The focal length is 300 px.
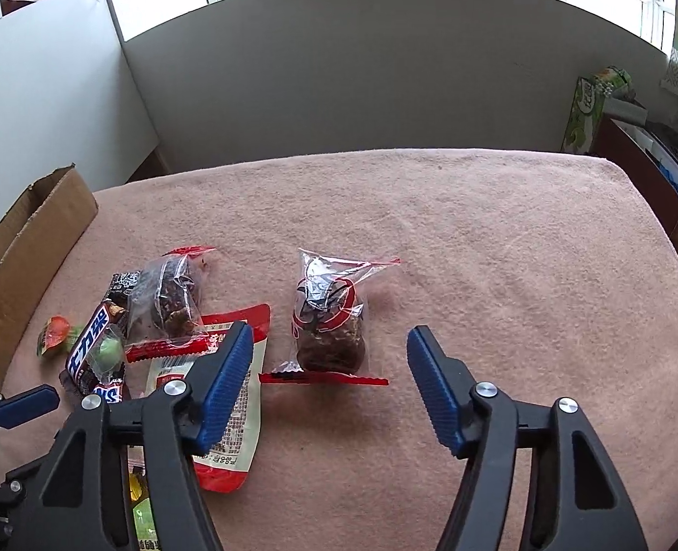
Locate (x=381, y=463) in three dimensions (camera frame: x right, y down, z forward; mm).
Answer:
(19, 80, 109)

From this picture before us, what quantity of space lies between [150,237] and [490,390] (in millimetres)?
252

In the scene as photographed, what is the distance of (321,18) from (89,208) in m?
0.54

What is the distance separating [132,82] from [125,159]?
0.687ft

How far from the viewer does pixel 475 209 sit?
0.19 metres

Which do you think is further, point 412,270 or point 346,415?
point 412,270

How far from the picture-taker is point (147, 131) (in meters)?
0.61

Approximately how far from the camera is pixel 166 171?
2.414 ft

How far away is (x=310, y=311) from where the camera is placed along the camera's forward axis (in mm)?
126

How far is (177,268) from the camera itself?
157 mm

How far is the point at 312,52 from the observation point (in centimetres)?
49.6

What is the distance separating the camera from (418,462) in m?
0.11

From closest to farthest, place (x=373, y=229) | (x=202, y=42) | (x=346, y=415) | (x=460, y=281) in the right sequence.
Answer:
1. (x=346, y=415)
2. (x=460, y=281)
3. (x=373, y=229)
4. (x=202, y=42)

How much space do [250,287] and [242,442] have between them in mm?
92

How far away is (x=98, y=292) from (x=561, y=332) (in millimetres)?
317

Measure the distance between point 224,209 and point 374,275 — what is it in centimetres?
13.3

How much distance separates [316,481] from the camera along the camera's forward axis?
0.11m

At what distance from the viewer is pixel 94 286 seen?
190mm

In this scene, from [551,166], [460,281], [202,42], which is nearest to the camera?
[460,281]

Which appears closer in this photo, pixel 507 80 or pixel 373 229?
pixel 373 229

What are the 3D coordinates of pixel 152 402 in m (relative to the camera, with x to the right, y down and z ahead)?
(-0.050, 0.036, 0.066)

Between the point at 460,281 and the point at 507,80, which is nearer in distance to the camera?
the point at 460,281

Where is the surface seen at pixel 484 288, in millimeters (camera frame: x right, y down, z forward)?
(81, 8, 155)
